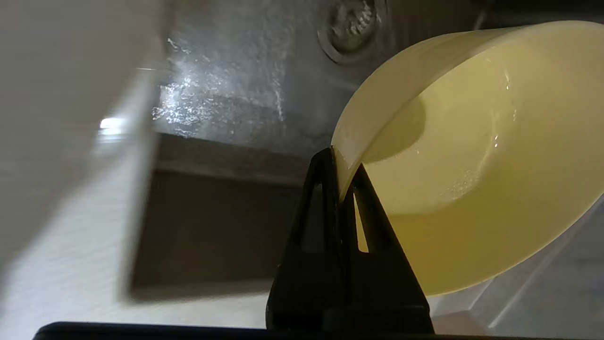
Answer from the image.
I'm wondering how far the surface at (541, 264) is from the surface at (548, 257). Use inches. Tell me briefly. Around 0.7 in.
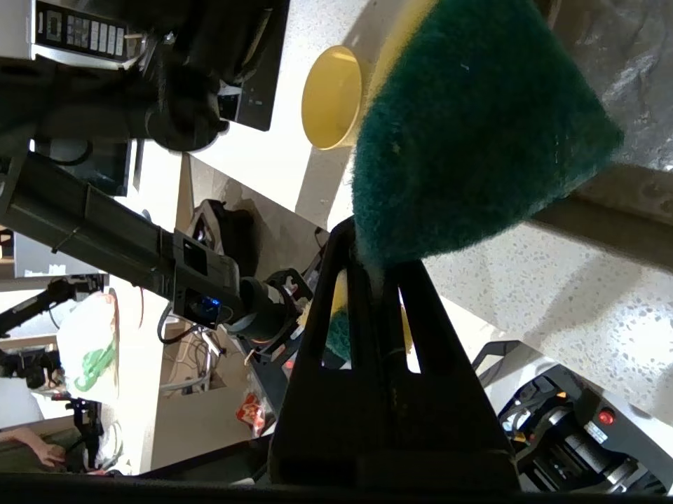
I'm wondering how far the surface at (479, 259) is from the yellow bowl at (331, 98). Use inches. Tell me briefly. Around 12.1 in.
